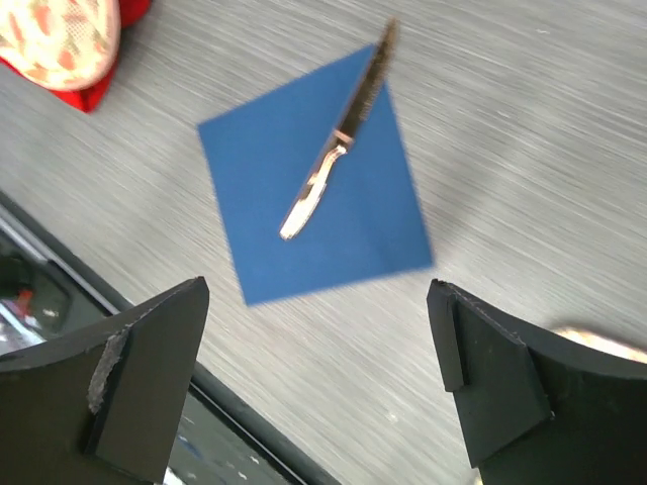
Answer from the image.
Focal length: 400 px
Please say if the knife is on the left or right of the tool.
Right
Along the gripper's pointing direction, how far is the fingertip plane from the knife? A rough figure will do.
9 inches
